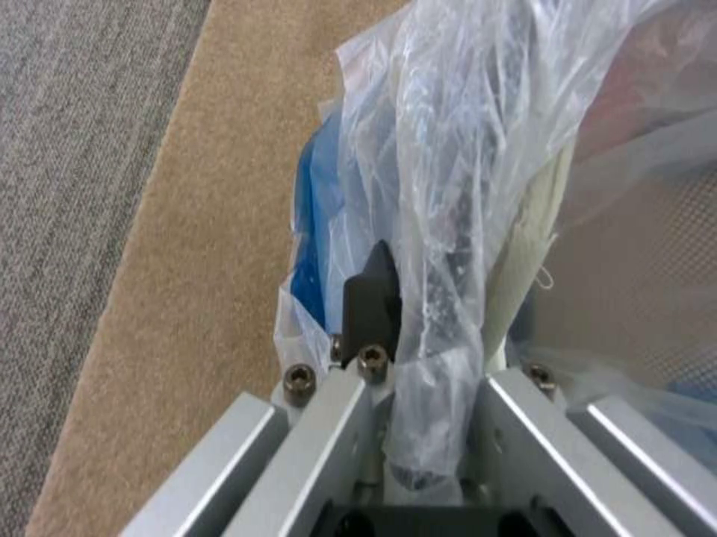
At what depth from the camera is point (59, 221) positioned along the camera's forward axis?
0.372 metres

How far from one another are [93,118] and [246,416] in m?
0.463

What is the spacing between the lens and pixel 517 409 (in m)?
0.079

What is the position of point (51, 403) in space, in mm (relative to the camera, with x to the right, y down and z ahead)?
(-276, 89, 322)

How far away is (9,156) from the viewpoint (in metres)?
0.391

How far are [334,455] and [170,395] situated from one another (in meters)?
0.310

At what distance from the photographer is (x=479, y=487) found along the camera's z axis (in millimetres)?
96

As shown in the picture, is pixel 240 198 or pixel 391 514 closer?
pixel 391 514

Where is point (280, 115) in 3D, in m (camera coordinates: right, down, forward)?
(-0.092, -0.138, 0.427)

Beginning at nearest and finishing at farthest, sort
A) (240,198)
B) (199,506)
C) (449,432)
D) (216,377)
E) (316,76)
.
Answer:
(199,506) → (449,432) → (216,377) → (240,198) → (316,76)

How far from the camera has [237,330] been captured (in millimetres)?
351

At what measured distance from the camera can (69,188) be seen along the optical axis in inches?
15.15

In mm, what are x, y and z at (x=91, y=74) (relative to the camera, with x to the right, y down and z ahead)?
(-320, -178, 429)

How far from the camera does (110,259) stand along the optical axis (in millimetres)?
365

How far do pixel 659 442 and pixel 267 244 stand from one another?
1.139 feet

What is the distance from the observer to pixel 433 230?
0.097 metres

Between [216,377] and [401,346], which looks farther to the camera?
[216,377]

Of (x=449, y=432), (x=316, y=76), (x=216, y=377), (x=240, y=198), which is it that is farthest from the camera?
(x=316, y=76)

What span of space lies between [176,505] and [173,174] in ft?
1.274

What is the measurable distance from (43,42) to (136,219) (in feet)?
0.784

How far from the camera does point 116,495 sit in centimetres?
30.2

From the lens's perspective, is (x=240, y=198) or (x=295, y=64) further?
(x=295, y=64)
